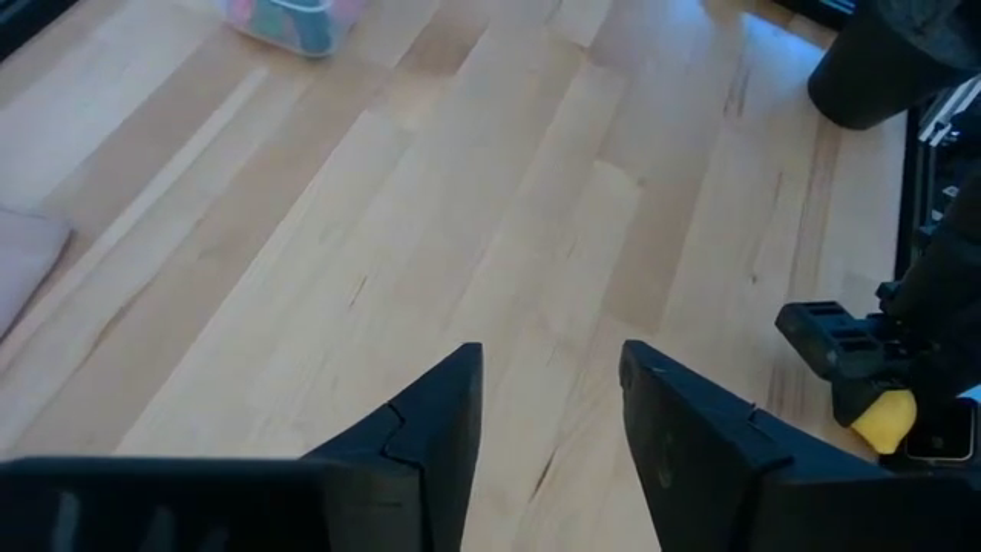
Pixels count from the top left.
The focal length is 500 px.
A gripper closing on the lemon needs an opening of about 4.3 centimetres.
